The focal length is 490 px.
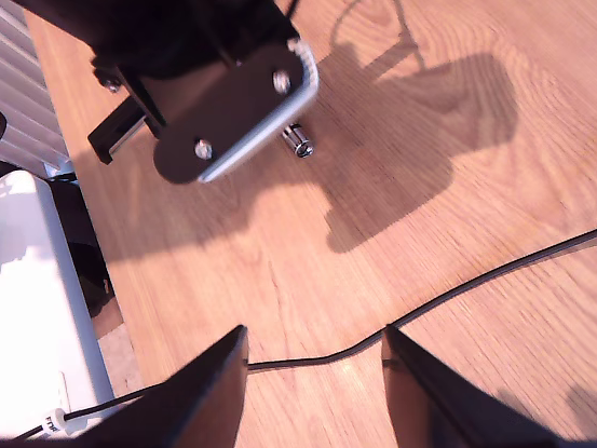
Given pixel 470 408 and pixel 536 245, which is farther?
pixel 536 245

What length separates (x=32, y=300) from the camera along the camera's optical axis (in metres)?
0.407

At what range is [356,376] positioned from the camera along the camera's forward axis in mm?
292

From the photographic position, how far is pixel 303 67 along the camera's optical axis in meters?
0.179

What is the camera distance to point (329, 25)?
1.256 feet

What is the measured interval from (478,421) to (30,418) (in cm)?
38.2

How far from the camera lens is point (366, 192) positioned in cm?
32.8

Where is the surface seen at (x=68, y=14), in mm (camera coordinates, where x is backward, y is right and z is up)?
(-185, -85, 77)

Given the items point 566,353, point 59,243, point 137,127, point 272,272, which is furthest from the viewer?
point 59,243

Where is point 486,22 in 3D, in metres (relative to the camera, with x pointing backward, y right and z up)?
(-0.335, 0.127, 0.136)

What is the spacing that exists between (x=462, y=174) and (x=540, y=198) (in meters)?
0.047

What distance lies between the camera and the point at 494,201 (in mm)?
295

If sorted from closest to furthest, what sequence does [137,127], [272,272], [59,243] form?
[137,127] < [272,272] < [59,243]

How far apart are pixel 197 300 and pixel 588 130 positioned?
0.273 metres

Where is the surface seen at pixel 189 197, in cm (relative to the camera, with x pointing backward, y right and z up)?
(-38.1, -8.4, 2.1)

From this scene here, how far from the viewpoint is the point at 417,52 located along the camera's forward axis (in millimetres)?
347

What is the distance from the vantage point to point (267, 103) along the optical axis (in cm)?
18.2

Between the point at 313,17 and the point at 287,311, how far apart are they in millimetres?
232

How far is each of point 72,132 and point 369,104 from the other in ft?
0.906

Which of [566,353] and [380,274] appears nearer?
[566,353]

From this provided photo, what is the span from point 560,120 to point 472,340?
0.469 ft

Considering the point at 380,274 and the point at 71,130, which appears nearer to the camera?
the point at 380,274

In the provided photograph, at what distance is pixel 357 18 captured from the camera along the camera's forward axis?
0.375 meters
